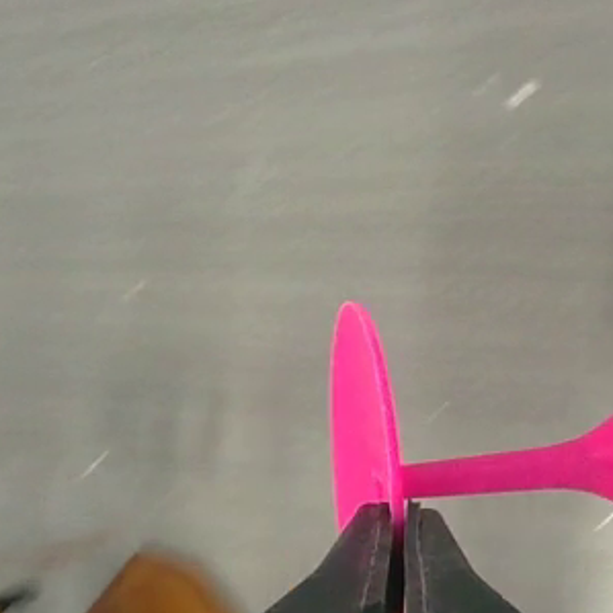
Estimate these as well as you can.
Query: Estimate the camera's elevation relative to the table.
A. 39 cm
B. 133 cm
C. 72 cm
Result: A
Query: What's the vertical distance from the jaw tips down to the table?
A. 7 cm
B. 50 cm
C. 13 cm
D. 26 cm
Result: D
